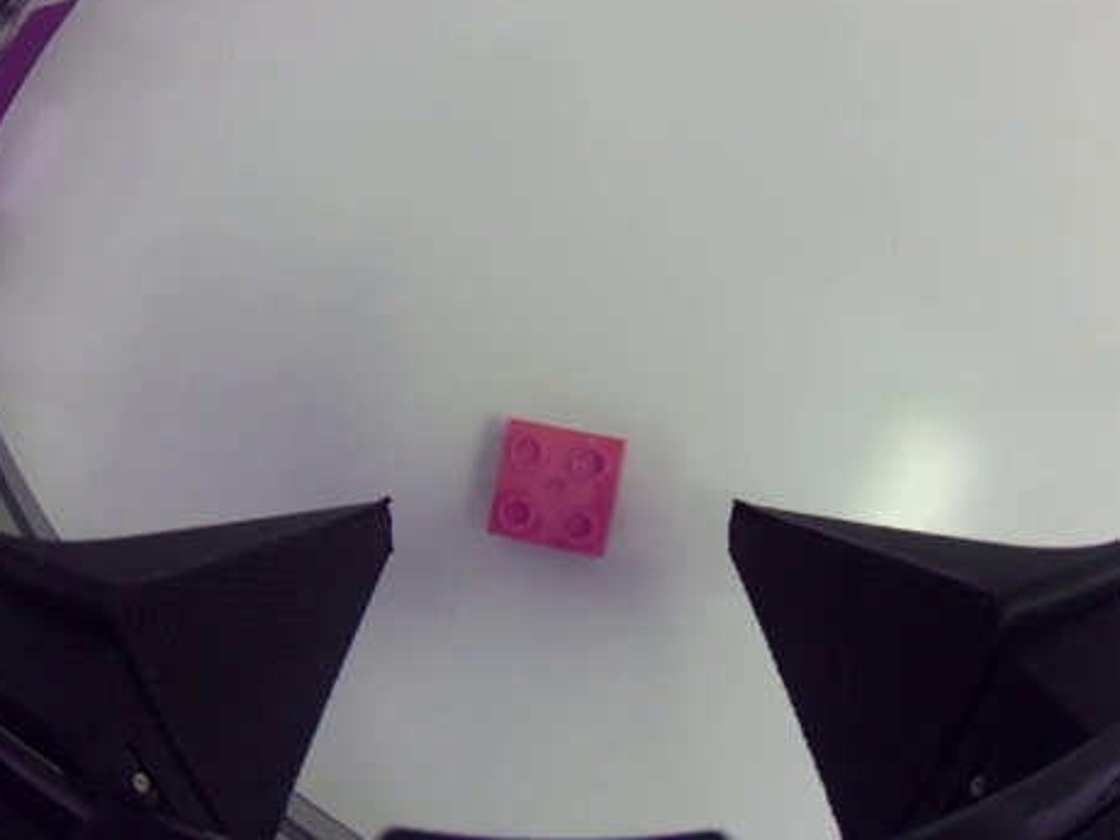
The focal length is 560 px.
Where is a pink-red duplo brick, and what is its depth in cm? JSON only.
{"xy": [556, 485], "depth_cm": 13.9}
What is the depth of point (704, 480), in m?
0.154
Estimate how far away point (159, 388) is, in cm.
18.7
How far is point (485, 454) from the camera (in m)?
0.164
